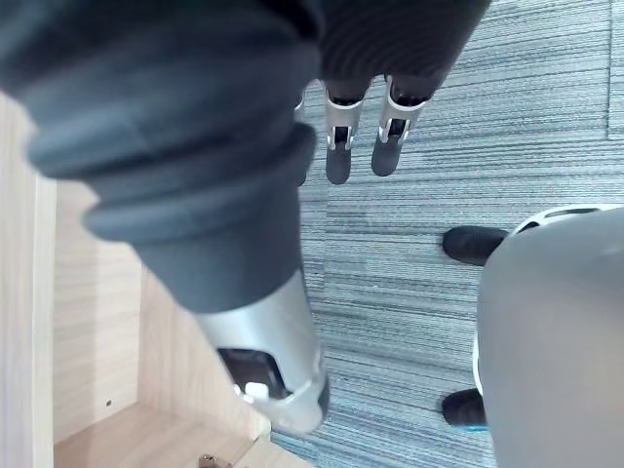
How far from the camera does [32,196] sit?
0.278 metres

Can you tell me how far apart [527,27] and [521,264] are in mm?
573

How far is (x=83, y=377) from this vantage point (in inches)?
25.32

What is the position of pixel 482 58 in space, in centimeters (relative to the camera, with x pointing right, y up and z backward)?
(32.7, 34.1, -53.3)

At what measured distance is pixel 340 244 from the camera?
639 mm

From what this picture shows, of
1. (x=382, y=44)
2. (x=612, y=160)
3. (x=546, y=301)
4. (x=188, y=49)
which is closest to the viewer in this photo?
(x=188, y=49)

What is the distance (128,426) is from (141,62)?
0.840 m

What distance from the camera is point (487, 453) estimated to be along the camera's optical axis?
1.747ft

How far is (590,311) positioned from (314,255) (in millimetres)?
532

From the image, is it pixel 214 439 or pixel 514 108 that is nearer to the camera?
pixel 514 108

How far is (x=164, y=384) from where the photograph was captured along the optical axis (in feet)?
2.393

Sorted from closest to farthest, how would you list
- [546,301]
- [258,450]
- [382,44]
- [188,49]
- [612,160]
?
1. [188,49]
2. [382,44]
3. [546,301]
4. [612,160]
5. [258,450]

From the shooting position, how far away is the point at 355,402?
0.625m

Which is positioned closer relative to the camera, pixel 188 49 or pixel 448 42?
pixel 188 49

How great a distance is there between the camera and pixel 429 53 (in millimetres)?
65

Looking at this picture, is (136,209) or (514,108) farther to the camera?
(514,108)

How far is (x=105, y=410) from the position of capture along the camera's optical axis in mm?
689

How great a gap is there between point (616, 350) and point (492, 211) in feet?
1.497

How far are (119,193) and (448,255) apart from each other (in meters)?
0.590

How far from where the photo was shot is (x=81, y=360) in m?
0.638

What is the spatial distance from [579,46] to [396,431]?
765 mm

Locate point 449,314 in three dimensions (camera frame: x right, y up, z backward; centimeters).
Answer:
(27.8, -13.0, -55.6)

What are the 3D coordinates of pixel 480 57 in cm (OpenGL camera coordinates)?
(32.4, 34.3, -53.4)
